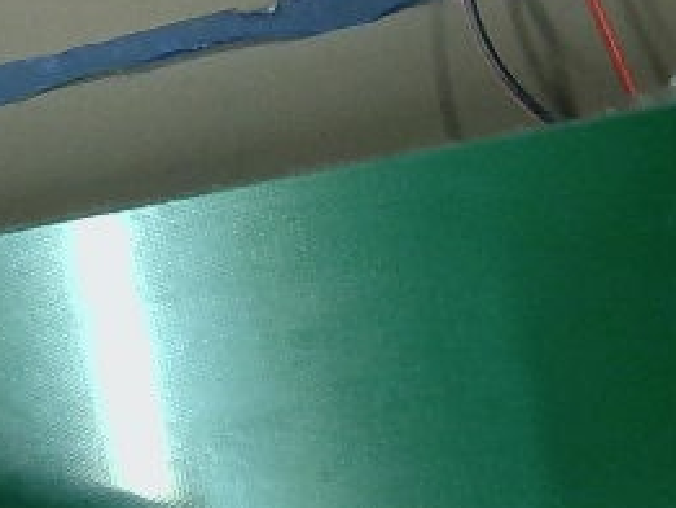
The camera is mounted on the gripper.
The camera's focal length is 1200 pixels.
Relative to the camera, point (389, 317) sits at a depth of 19.7 centimeters.
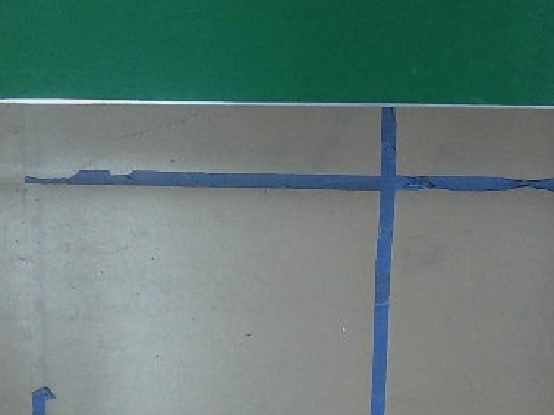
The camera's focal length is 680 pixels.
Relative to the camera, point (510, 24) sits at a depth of 37.5 centimeters.
